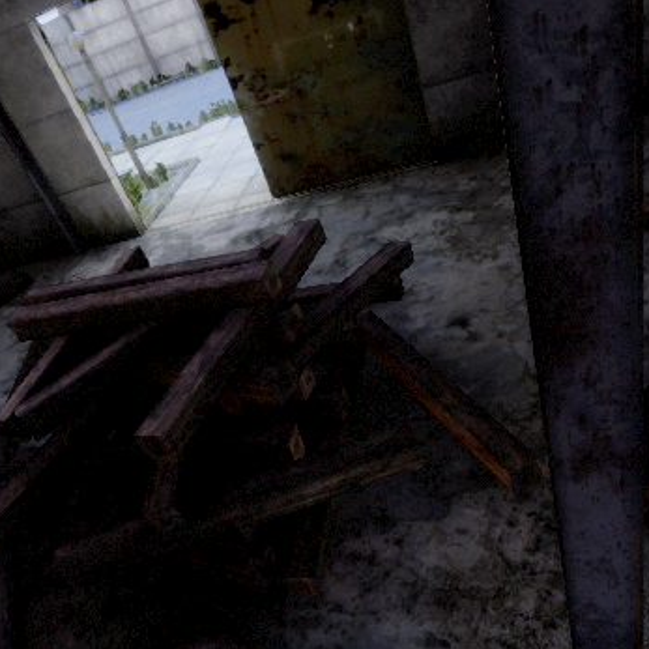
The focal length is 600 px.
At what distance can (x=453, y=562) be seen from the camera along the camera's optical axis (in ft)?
13.6

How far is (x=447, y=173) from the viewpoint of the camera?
9325 mm

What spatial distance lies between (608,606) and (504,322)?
4006 millimetres

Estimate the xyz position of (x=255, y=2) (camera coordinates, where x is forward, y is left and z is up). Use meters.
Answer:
(8.87, 1.04, 4.63)

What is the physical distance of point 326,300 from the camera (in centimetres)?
541

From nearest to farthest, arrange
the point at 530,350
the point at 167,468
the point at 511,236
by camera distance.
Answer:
the point at 167,468
the point at 530,350
the point at 511,236

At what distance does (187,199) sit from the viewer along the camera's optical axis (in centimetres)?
1262

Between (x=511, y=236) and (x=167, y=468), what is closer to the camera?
(x=167, y=468)

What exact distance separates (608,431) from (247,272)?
2982mm

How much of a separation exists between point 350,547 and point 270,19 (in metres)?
7.68

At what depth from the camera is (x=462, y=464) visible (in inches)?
189

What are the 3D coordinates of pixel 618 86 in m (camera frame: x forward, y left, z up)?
(1.22, -0.56, 0.45)

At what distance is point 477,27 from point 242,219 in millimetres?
4570

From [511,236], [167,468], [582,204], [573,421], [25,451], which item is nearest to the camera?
[582,204]

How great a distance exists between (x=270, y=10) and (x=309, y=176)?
2.56m

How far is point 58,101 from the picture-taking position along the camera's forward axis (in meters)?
9.99

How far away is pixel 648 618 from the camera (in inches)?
139

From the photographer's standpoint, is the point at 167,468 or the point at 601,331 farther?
the point at 167,468

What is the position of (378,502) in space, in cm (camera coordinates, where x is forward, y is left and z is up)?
(474, -42, -142)

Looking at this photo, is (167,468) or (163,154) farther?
(163,154)

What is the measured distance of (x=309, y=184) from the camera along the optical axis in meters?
10.4

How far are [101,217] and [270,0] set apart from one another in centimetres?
496

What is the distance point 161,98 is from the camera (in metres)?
23.6
